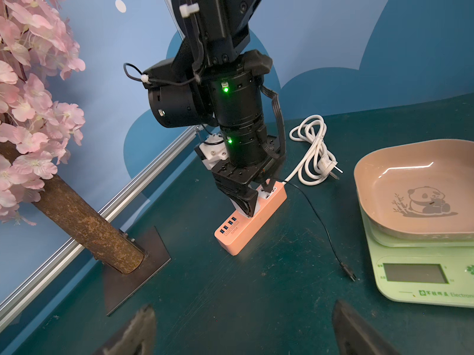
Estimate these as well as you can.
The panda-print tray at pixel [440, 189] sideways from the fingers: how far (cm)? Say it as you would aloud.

Right: twenty-five centimetres

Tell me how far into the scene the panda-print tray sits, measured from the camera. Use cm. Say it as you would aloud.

Twenty-five centimetres

